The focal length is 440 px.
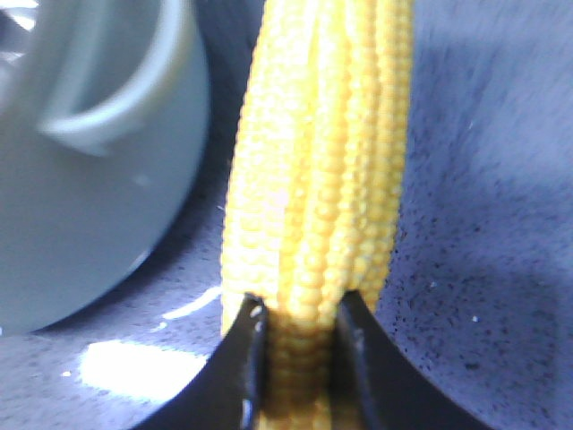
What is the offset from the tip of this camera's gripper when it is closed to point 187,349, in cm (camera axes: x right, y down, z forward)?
(-5.6, 4.6, 12.2)

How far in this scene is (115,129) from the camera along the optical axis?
149mm

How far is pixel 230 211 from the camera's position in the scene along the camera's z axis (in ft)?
0.335

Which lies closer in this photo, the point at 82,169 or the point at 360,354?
the point at 360,354

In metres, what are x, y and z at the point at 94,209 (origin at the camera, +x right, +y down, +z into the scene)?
(-0.082, 0.001, 0.184)

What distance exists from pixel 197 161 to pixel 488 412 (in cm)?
18.8

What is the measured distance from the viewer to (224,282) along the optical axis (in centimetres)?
10.3

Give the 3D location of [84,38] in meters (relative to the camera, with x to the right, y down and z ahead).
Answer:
(-0.066, -0.053, 0.142)

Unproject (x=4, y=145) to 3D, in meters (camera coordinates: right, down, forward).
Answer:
(-0.086, -0.018, 0.133)

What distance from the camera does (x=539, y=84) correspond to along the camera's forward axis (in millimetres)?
234

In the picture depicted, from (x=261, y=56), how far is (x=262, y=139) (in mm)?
20

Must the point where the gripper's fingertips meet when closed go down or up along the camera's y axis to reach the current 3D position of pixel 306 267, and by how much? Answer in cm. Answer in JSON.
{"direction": "up", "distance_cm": 1.9}

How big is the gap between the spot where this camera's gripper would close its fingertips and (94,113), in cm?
9.3

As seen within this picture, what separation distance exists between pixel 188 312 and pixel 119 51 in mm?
144

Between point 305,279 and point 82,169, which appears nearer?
point 305,279

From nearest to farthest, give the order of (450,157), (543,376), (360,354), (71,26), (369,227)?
1. (360,354)
2. (369,227)
3. (71,26)
4. (543,376)
5. (450,157)

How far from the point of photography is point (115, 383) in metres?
0.243

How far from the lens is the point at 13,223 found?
153 mm

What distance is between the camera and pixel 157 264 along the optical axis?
10.00 inches

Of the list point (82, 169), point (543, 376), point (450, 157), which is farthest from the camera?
point (450, 157)

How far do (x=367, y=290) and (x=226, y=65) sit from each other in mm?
212

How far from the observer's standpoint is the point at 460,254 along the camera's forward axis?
8.81 inches

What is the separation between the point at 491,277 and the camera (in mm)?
219

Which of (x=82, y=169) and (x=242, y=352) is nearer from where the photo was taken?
(x=242, y=352)

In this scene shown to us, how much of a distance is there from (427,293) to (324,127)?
155 millimetres

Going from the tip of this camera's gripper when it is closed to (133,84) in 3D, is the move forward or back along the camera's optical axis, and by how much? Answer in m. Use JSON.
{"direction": "forward", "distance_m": 0.025}

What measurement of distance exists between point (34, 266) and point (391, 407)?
160 mm
